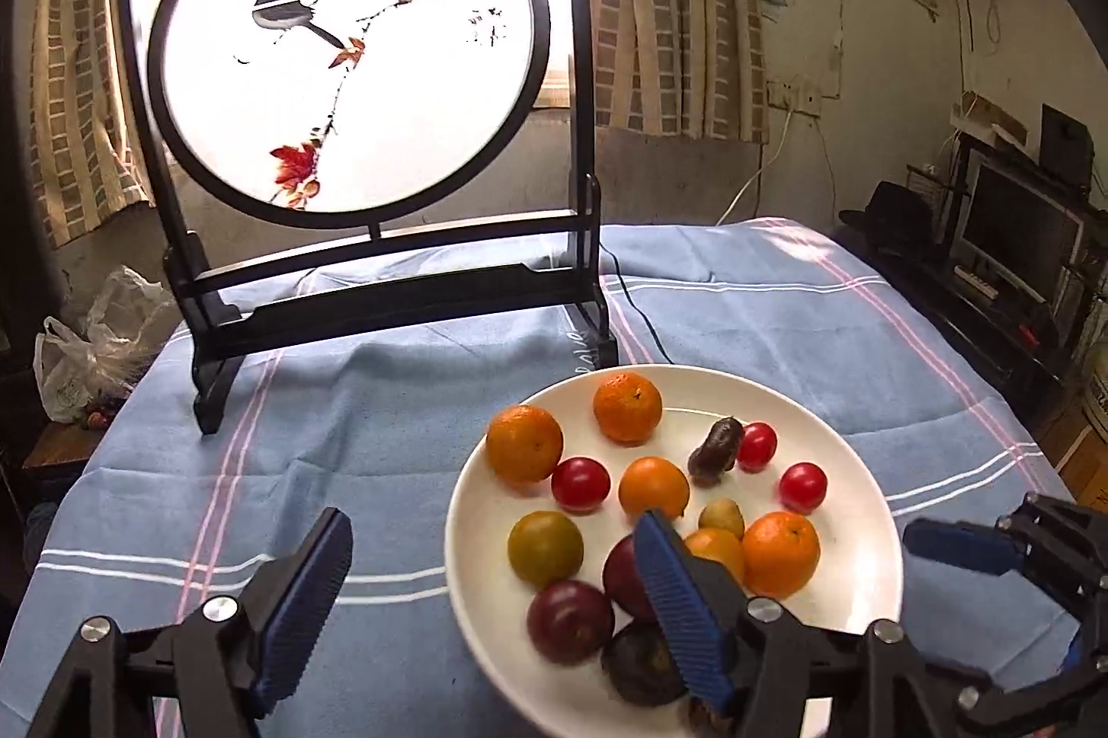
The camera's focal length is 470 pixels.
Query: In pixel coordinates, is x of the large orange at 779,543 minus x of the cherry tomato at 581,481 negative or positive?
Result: positive
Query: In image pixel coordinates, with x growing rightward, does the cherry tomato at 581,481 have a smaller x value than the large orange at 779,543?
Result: yes
